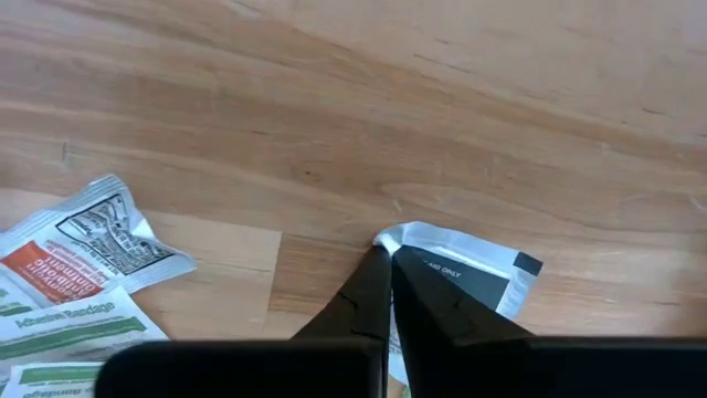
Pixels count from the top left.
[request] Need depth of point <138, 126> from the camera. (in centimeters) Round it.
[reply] 8 centimetres.
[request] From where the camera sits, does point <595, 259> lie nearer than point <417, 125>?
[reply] No.
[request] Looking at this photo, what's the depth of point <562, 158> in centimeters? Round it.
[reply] 9 centimetres.
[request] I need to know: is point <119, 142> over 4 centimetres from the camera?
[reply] Yes.
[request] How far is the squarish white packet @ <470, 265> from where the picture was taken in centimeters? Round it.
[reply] 11 centimetres.
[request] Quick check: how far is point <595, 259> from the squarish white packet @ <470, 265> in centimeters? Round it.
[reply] 4 centimetres.
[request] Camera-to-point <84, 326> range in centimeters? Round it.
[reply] 10 centimetres.
